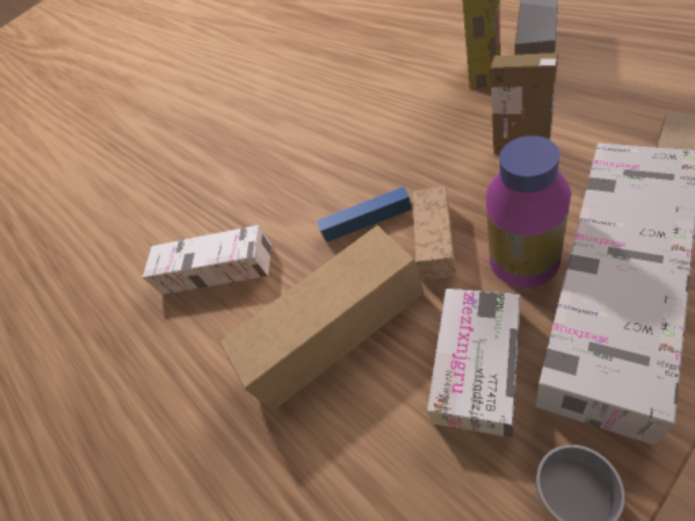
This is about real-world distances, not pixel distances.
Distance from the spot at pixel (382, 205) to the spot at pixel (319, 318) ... 0.120 m
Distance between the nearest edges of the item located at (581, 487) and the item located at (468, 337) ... 0.020 m
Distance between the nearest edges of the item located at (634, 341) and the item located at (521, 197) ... 0.006 m
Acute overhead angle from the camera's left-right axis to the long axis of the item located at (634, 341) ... 65 deg
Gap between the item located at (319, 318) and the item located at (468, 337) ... 0.021 m
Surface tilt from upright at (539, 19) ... 90 deg
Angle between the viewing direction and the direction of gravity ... 38 deg
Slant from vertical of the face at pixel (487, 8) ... 0 deg
